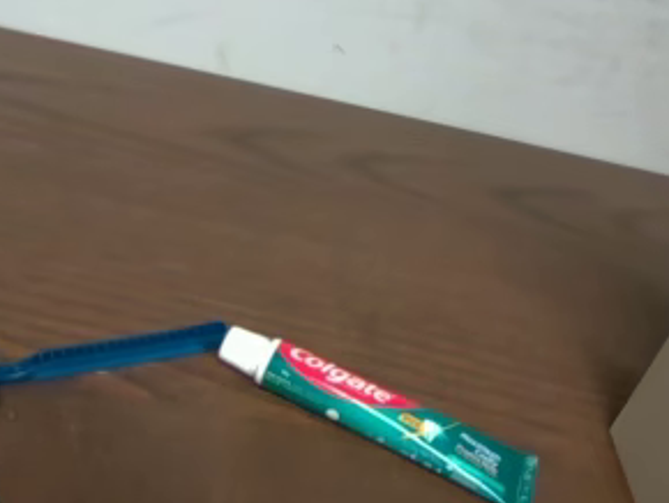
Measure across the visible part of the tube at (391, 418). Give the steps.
Real size ~ 14.5 cm
Edge pixels: (226, 336), (532, 488)
Size in pixels = sqrt((532 - 226)**2 + (488 - 336)**2) = 342 px
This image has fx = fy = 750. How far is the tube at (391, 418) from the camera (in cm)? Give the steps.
Distance from the camera = focal length * real size / size in pixels = 750 * 14.5 / 342 = 31.8 cm
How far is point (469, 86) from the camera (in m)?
0.612
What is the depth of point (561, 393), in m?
0.381
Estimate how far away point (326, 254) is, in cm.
43.5
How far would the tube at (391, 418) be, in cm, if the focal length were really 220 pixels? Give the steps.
Distance from the camera = focal length * real size / size in pixels = 220 * 14.5 / 342 = 9.3 cm
